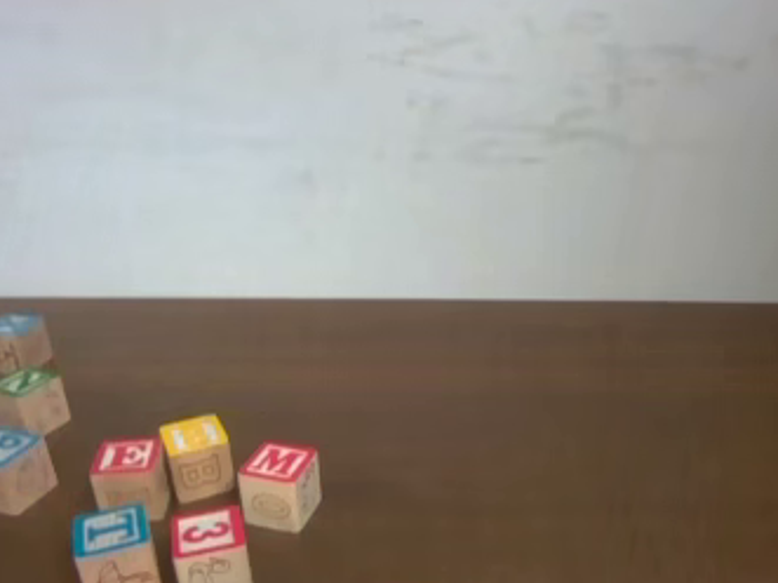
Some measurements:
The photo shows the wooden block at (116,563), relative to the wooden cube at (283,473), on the left.
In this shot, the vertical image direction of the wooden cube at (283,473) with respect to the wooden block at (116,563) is up.
